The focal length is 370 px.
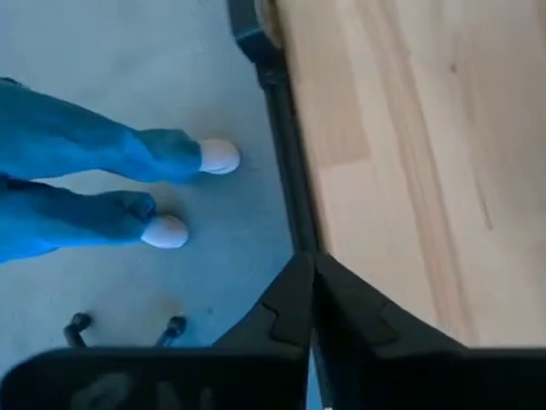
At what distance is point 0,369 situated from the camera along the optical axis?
145.3cm

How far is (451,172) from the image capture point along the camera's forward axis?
0.282 meters

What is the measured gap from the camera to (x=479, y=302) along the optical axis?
0.269 m

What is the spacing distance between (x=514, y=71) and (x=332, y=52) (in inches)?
5.59

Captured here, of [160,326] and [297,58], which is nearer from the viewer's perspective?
[297,58]

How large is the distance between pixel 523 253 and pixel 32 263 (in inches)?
64.44

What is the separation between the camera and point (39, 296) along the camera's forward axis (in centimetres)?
141.9

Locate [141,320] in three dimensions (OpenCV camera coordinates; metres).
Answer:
(-0.448, 0.394, 1.270)

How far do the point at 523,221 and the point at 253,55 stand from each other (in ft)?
0.810

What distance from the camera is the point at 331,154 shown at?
312mm

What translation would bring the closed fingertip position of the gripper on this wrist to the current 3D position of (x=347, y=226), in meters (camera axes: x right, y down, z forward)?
(0.048, -0.001, 0.194)

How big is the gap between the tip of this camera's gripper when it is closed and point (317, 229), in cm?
20.3

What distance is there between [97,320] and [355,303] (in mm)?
1464

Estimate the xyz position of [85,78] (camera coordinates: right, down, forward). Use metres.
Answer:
(-0.722, -0.490, 1.437)

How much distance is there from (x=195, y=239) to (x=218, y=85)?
0.524m

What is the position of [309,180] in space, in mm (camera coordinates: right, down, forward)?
(32, -21, 316)

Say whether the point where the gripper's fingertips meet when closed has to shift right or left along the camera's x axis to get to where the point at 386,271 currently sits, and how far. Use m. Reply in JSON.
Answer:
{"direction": "right", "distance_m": 0.077}

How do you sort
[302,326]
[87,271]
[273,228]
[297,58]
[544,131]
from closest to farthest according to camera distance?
[302,326]
[544,131]
[297,58]
[273,228]
[87,271]

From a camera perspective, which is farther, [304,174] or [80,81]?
[80,81]

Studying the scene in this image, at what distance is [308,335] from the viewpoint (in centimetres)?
6.1

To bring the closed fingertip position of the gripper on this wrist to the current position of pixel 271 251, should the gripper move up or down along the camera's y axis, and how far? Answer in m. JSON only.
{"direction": "down", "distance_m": 0.125}

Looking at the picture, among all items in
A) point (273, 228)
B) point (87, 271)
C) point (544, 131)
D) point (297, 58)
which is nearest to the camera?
point (544, 131)

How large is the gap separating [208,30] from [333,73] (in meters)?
1.120

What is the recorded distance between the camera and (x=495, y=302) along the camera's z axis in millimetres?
266

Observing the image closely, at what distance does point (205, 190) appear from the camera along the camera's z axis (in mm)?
1239

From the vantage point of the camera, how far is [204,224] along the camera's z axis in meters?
1.229

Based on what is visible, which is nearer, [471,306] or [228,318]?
[471,306]
